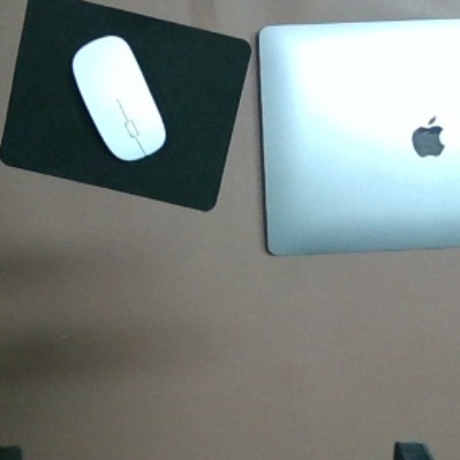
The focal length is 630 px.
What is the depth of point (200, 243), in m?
0.60
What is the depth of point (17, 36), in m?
0.57
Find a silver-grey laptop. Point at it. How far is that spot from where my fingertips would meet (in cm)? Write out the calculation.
Where the fingertips would meet: pixel (211, 458), depth ≈ 16.4 cm
Silver-grey laptop: pixel (425, 133), depth ≈ 58.2 cm
Ahead = object depth − fingertip depth = 58.2 − 16.4 = 41.8 cm
Right of the fingertips ≈ 17.2 cm
Down from the fingertips ≈ -14.3 cm
Total distance = √(ahead² + right² + down²) = √(41.8² + 17.2² + (-14.3)²) = 47.4 cm
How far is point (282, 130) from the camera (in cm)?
58.0
